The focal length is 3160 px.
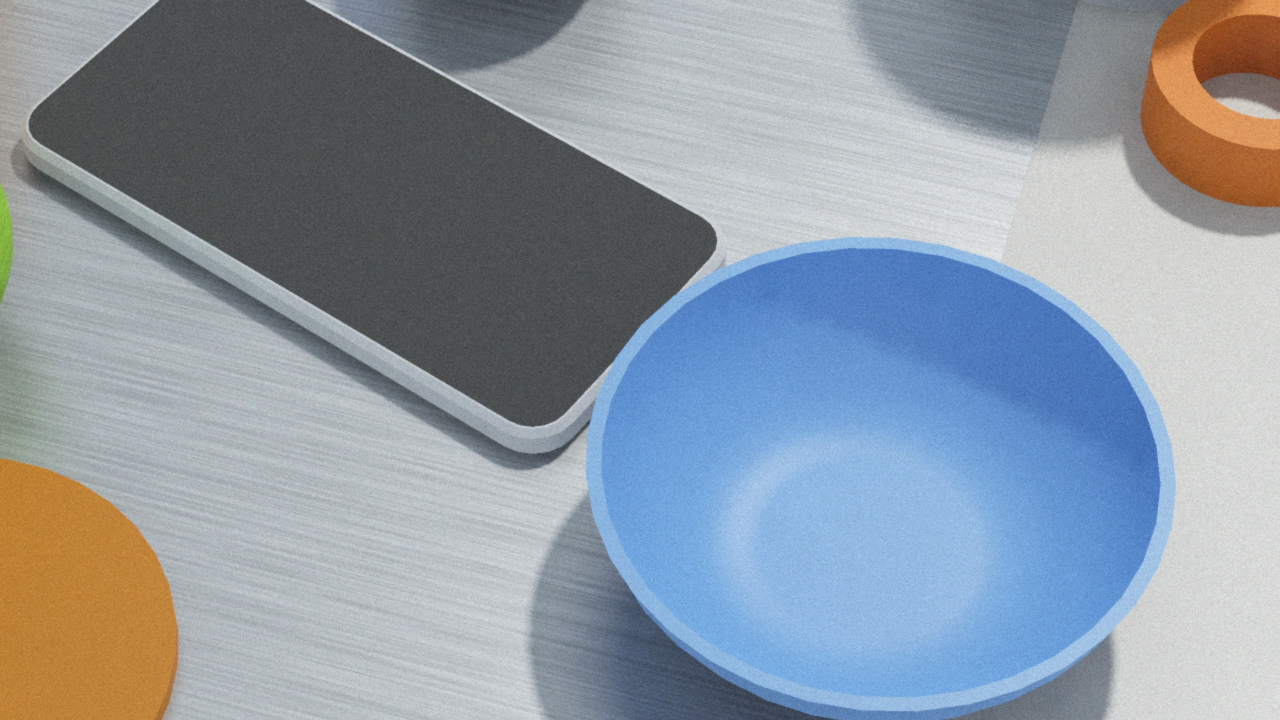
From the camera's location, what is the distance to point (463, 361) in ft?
2.166

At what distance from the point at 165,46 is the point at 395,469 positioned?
0.415 feet

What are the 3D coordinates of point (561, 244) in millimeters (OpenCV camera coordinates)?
(-17, -25, 680)

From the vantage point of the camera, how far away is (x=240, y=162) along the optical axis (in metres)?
0.694

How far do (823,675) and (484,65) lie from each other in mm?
183

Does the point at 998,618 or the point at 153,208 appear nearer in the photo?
the point at 998,618

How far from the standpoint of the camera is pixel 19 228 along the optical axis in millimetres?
693

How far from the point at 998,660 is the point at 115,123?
233mm

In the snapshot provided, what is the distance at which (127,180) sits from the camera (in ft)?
2.267

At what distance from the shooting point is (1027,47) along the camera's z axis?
72.9 centimetres

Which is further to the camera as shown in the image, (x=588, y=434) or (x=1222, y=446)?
(x=1222, y=446)

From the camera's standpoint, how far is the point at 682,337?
640mm

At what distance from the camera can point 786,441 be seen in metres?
0.652

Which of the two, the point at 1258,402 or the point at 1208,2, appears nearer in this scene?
the point at 1258,402

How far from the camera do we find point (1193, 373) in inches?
26.41

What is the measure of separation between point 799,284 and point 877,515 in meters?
0.050

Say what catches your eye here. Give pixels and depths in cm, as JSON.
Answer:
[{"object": "phone", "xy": [376, 205], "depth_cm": 68.7}]

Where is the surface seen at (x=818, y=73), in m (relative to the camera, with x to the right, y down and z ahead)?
(0.041, -0.066, 0.724)
